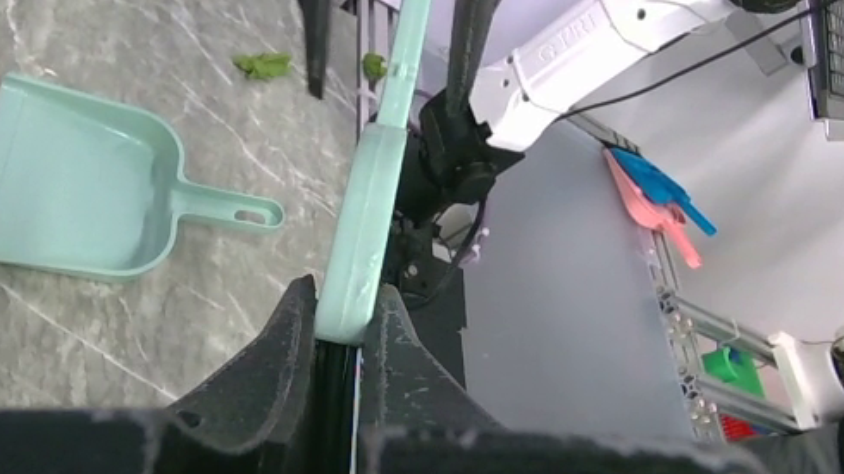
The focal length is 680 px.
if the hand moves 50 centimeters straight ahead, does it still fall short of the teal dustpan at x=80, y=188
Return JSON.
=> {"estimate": false}
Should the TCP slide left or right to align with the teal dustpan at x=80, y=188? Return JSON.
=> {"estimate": "left"}
